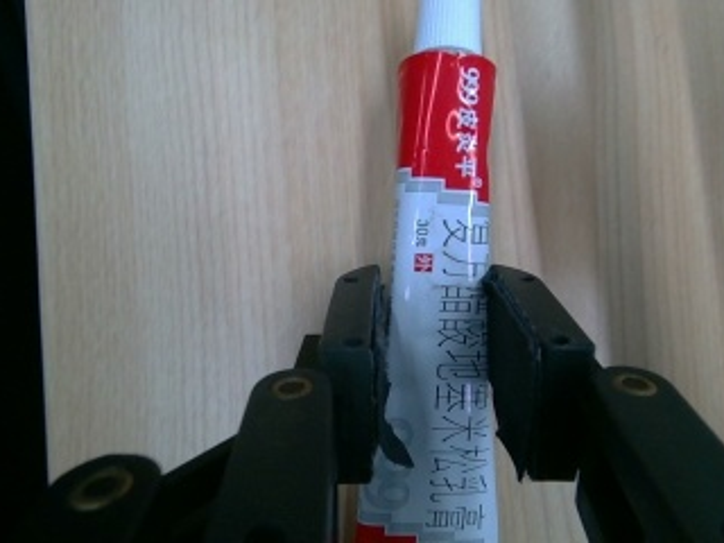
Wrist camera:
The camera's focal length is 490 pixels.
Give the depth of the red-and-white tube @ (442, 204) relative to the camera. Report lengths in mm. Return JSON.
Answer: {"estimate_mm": 91}
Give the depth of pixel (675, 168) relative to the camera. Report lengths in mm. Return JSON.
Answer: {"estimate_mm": 114}
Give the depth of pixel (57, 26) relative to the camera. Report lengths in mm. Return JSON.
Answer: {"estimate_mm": 119}
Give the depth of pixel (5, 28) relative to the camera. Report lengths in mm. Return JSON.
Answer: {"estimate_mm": 121}
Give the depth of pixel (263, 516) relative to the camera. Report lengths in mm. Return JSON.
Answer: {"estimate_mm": 49}
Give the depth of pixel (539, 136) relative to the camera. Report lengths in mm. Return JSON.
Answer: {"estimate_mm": 115}
